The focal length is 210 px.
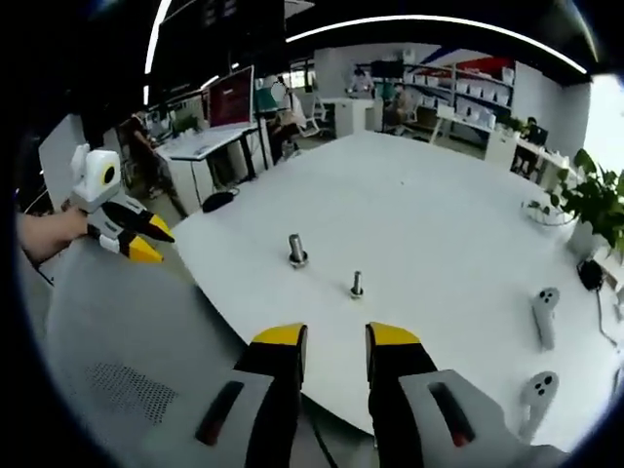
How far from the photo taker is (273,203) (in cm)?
56.6

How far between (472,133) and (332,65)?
417.3 cm

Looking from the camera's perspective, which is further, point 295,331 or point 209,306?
point 209,306

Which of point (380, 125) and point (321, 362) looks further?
point (380, 125)

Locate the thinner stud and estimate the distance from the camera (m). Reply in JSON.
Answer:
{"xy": [357, 285], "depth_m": 0.304}

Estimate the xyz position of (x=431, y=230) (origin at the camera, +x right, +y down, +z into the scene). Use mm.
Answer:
(237, -8, 433)

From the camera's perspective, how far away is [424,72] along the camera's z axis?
361.0 centimetres

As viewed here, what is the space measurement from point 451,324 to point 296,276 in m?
0.280

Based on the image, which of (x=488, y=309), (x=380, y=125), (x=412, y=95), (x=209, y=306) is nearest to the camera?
(x=488, y=309)

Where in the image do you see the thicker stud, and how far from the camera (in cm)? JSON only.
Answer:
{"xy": [296, 250], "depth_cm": 35.6}

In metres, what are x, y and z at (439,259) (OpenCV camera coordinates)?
(0.221, 0.051, 0.367)

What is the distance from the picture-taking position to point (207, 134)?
786 millimetres

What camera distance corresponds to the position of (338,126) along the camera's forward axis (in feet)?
11.254

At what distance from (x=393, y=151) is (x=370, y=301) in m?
0.764

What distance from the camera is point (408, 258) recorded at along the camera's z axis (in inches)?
14.84

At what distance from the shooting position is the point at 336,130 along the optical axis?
11.447ft

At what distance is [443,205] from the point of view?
510 mm

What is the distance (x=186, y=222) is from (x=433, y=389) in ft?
2.259

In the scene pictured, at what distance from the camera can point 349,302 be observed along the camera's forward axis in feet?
1.038

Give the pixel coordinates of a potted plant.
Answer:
[595,200]
